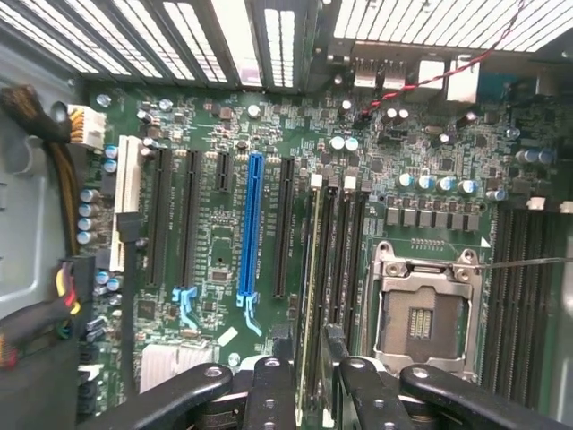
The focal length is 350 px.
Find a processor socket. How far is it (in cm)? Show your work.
Position in the image: (428, 297)
Edge pixels: (378, 307), (478, 313)
Apparent size = sqrt((478 - 378)**2 + (313 - 307)**2) = 100 px
Physical size ~ 6.7 cm
Distance from the camera = focal length * physical size / apparent size = 350 * 6.7 / 100 = 23.4 cm
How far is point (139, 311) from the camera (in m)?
0.236
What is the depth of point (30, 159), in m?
0.186
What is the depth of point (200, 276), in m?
0.235
